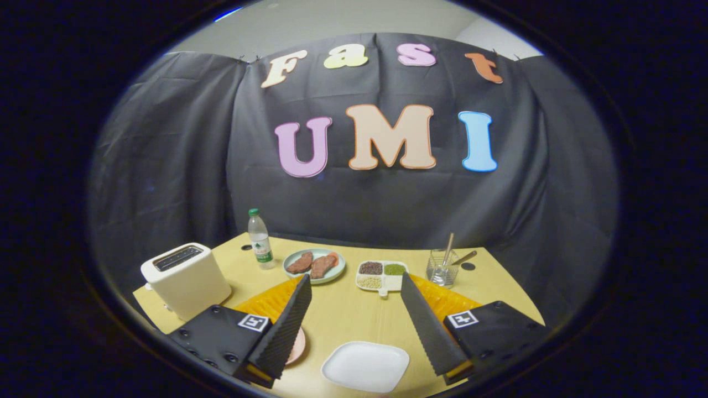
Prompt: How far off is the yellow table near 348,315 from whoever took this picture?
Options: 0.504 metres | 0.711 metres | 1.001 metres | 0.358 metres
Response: 0.358 metres

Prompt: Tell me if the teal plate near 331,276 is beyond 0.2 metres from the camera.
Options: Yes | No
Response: Yes

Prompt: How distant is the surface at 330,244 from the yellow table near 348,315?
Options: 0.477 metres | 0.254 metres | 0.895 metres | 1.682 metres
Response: 0.477 metres

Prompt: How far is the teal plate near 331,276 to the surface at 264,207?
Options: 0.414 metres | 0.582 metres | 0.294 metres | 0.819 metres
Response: 0.582 metres

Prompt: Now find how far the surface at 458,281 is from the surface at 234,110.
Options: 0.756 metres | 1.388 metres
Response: 1.388 metres

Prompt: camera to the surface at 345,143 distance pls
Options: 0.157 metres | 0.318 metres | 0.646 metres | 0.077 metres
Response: 0.646 metres

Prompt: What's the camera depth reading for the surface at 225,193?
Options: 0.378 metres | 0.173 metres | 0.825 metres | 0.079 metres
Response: 0.825 metres

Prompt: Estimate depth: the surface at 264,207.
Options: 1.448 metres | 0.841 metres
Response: 0.841 metres

